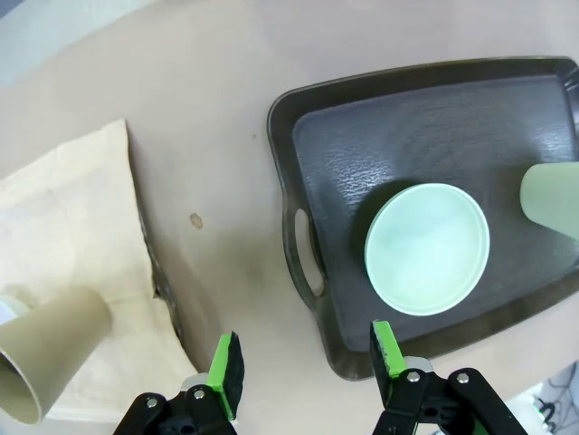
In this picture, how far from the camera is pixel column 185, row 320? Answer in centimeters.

31.5 centimeters.

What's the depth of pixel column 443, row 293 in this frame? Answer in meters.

0.281 meters.

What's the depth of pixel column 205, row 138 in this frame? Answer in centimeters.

28.6 centimeters.

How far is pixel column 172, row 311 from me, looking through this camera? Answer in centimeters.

30.9 centimeters.

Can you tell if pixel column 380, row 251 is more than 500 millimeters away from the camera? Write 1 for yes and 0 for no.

0

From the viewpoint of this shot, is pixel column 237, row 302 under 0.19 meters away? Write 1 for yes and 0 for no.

0

